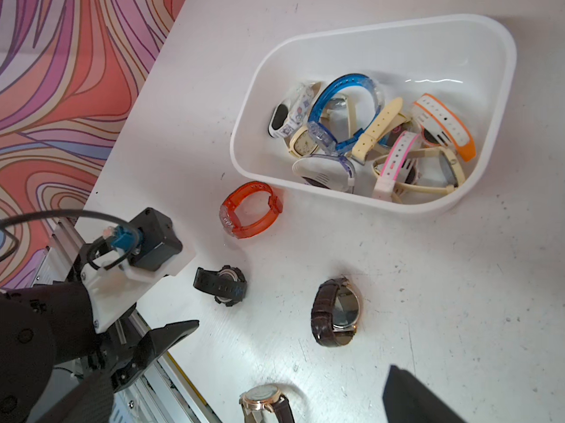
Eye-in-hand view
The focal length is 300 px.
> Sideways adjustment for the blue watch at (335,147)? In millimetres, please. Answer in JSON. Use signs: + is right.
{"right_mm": 84}
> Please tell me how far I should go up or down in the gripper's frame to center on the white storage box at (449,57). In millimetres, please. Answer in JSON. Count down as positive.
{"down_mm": -89}
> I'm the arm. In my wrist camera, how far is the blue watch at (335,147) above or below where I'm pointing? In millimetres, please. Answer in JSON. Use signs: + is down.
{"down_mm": -9}
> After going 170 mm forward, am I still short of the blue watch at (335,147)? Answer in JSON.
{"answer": true}
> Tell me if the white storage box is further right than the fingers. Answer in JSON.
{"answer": true}
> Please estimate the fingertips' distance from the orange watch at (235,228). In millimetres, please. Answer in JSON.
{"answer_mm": 279}
